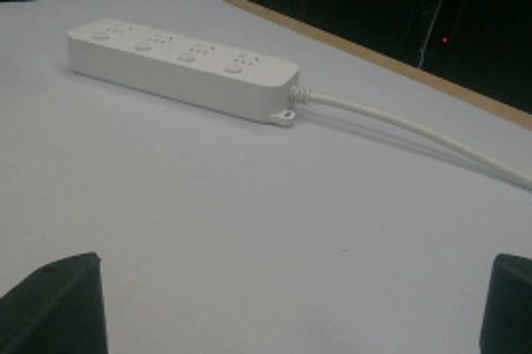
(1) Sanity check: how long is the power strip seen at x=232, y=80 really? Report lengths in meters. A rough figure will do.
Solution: 0.20
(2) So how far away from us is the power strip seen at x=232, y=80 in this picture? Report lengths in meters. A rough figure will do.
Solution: 0.35
